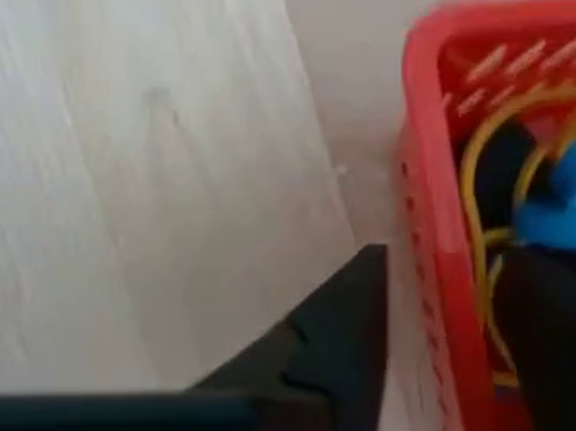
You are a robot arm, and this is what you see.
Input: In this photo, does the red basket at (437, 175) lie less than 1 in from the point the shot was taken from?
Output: No.
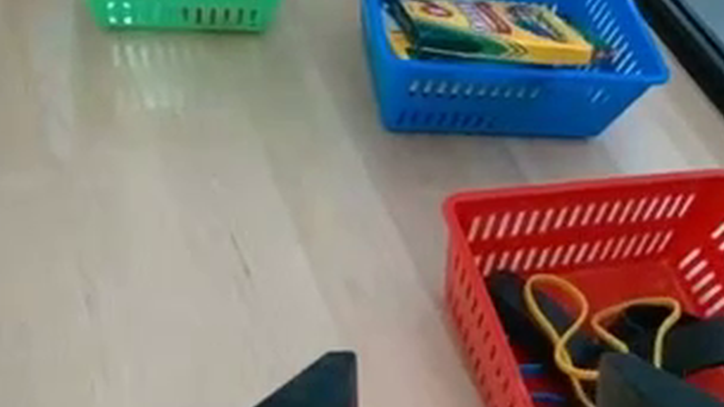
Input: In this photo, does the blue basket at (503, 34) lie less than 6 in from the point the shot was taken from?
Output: No.
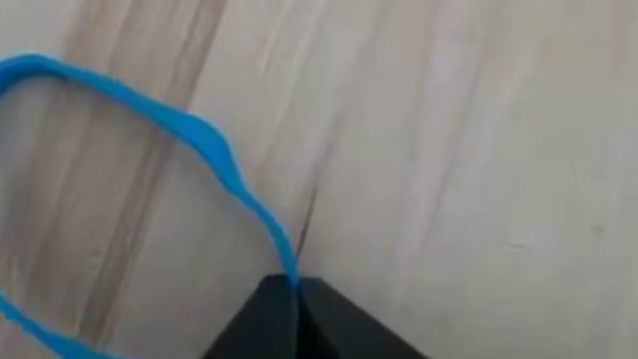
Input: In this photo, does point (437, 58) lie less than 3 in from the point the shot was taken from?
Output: No.
